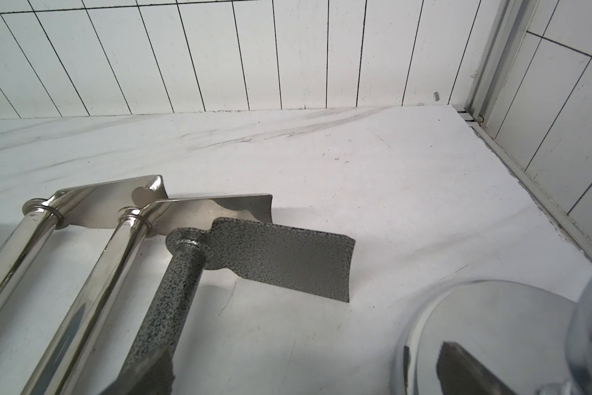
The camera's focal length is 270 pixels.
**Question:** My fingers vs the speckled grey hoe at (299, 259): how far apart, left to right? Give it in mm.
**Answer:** left 4

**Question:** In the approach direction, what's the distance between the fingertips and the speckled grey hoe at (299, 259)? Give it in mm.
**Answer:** 79

